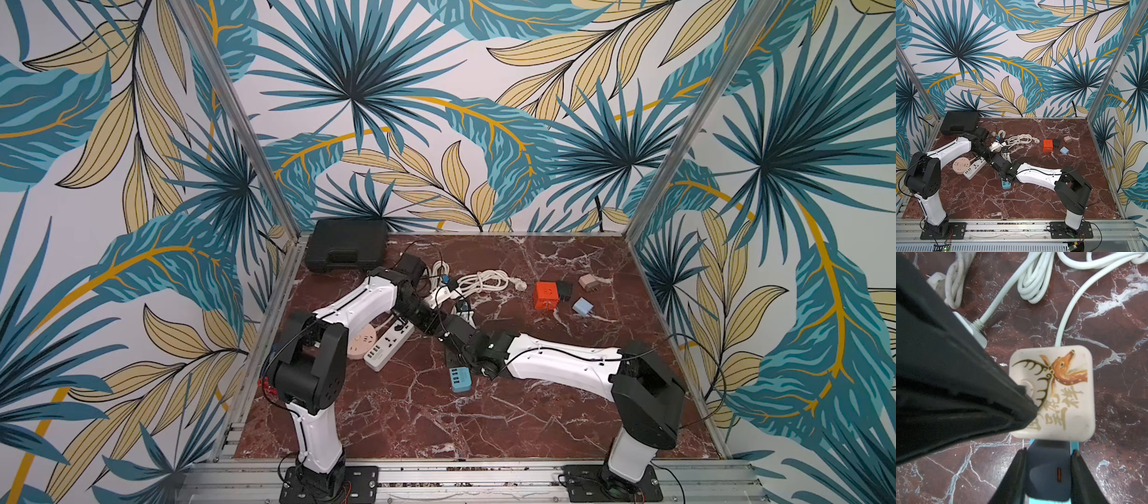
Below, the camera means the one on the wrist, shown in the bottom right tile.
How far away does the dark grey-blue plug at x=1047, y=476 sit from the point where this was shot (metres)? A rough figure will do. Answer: 0.08 metres.
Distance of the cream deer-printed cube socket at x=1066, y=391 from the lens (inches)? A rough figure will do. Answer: 3 inches.
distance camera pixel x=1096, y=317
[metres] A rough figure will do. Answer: 0.17 metres.
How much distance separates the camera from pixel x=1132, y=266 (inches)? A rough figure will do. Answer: 6 inches.
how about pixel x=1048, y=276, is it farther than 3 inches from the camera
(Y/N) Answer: Y.
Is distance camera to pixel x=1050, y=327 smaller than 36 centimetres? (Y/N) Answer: Y.
